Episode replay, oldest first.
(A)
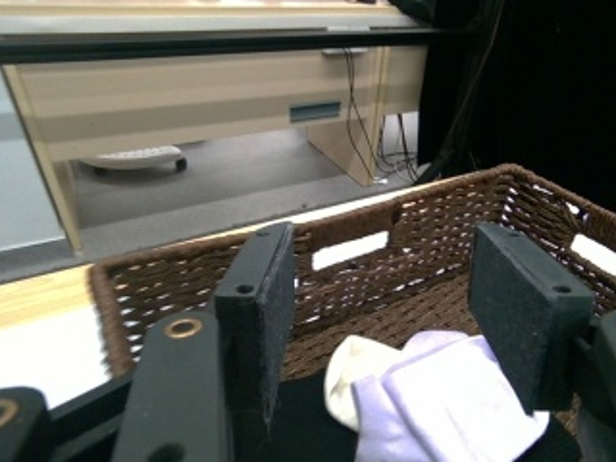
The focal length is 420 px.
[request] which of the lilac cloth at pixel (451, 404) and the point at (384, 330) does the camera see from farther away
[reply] The point at (384, 330)
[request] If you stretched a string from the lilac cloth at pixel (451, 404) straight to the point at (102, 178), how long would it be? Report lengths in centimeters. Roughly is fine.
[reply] Approximately 200 cm
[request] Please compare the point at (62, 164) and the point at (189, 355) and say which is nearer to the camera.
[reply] The point at (189, 355)
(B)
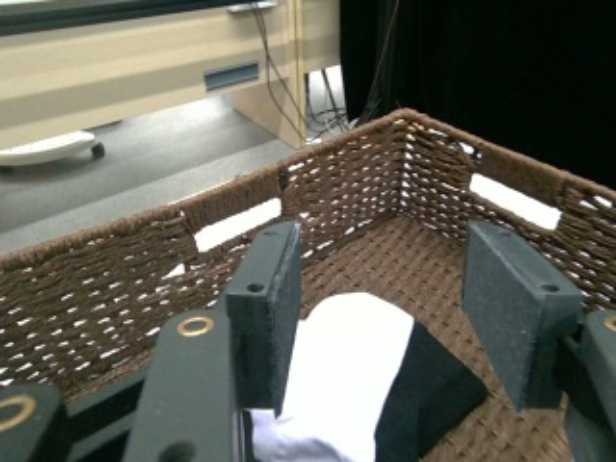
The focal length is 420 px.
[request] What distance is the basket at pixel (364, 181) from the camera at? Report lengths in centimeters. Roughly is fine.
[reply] Approximately 40 cm
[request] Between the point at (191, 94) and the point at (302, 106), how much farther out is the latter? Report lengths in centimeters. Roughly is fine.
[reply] Approximately 29 cm
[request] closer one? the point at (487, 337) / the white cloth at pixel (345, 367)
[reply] The point at (487, 337)
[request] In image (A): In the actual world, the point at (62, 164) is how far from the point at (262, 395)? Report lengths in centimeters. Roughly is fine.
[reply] Approximately 169 cm
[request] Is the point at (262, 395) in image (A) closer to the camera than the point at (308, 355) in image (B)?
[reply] Yes
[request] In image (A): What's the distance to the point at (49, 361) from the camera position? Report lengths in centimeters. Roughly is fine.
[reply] Approximately 36 cm
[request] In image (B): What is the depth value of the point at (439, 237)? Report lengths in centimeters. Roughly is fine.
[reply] Approximately 42 cm
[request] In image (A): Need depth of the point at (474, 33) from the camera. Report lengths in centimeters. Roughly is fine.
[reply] Approximately 138 cm
